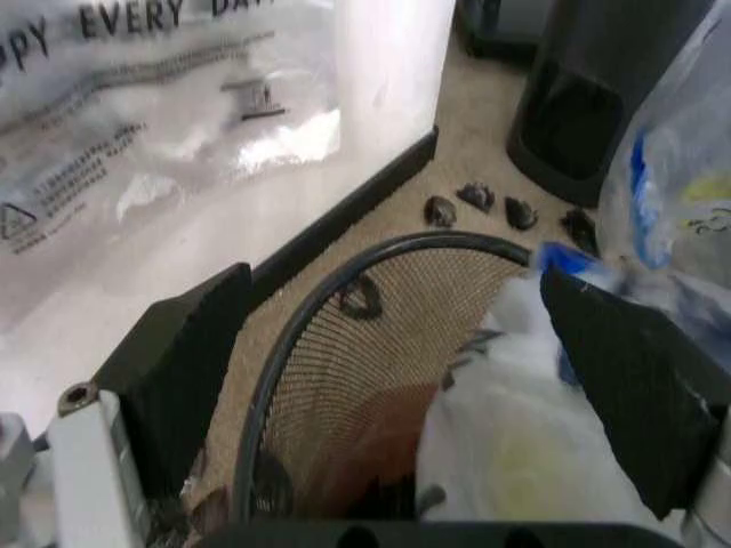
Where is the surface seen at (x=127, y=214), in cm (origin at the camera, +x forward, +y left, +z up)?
(28.8, 18.6, 3.6)

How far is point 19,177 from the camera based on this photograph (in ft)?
0.722

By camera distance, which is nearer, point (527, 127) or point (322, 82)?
point (322, 82)

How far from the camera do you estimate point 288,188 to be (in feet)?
1.545

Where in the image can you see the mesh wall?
(378,344)

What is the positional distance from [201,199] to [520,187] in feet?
1.939

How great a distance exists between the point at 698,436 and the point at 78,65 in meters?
0.322

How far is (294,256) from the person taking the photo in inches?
20.91

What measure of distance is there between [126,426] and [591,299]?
11.4 centimetres

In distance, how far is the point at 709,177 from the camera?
0.531 metres

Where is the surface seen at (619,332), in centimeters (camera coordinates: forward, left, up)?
(9.1, -6.3, -1.1)

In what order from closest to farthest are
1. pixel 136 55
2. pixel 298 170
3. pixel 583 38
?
pixel 136 55
pixel 298 170
pixel 583 38

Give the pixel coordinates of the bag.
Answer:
(514, 458)

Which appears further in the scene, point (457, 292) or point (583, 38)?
point (583, 38)

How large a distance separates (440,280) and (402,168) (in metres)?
0.451

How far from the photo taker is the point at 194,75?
0.279 meters

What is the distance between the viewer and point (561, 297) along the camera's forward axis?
116 mm

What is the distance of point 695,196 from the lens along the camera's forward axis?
0.543 metres

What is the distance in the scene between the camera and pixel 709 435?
0.229ft
